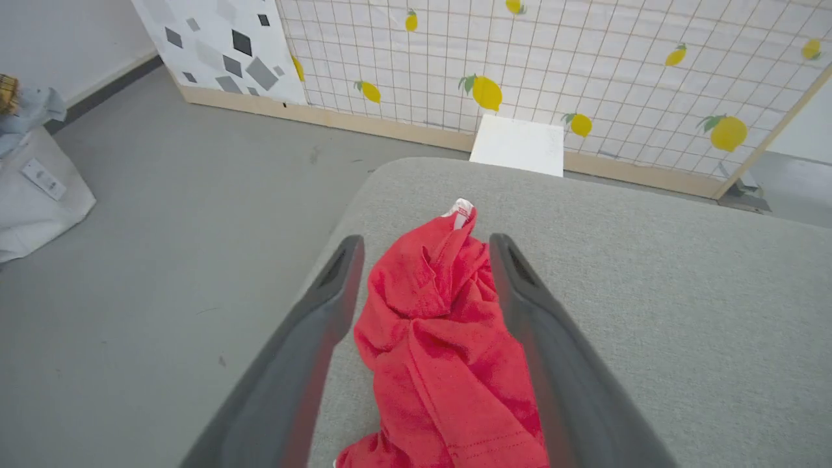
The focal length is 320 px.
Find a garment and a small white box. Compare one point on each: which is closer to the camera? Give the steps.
Garment: at (442, 351), depth ≈ 19.8 cm
Small white box: at (517, 144), depth ≈ 79.6 cm
Compare the depths: 19.8 < 79.6
Closer: garment
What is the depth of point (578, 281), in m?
0.304
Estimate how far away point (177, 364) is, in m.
0.609
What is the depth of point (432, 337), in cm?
20.5
